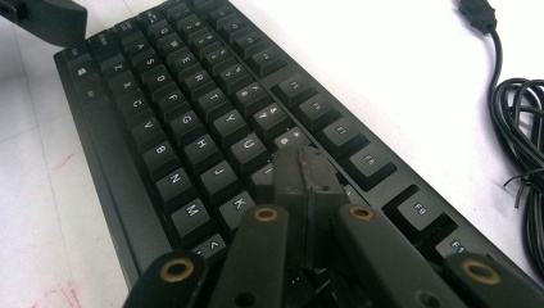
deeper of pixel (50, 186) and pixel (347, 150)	pixel (50, 186)
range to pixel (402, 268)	0.05 m
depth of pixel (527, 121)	0.15 m
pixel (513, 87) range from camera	0.16 m
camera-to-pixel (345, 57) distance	0.19 m
